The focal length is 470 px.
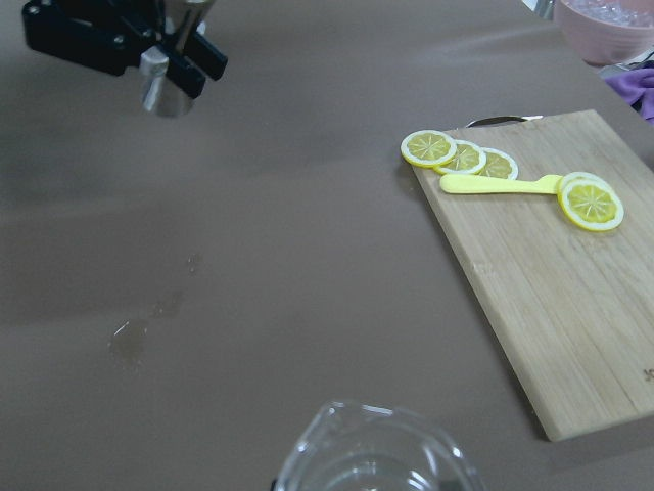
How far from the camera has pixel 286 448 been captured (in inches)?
13.08

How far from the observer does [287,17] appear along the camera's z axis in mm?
728

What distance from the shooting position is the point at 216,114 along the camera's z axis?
0.572m

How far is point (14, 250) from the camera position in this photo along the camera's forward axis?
1.432 feet

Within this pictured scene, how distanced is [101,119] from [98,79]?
8.9 cm

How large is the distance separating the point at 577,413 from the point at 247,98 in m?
0.485

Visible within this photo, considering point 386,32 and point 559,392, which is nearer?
point 559,392

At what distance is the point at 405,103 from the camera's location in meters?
0.593

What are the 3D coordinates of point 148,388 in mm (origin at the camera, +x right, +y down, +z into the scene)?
(-136, 109, 358)

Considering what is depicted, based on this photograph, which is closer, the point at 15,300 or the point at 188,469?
the point at 188,469

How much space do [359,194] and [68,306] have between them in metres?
0.287

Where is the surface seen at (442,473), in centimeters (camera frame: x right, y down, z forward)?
(7.9, 15.7, 32.3)

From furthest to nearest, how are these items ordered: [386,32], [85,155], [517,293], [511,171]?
1. [386,32]
2. [85,155]
3. [511,171]
4. [517,293]

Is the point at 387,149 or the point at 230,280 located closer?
the point at 230,280

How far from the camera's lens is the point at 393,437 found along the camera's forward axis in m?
0.338

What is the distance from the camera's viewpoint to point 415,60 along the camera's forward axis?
65.6 cm

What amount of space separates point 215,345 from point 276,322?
0.052m

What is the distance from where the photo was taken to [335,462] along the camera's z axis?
0.327 m

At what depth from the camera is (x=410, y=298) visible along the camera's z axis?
412mm

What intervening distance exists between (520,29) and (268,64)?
0.390 m

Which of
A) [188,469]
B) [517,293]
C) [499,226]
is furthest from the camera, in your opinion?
[499,226]

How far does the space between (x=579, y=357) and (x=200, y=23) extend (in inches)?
14.50

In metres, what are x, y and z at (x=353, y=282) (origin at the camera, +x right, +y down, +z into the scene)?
(0.022, 0.035, 0.421)
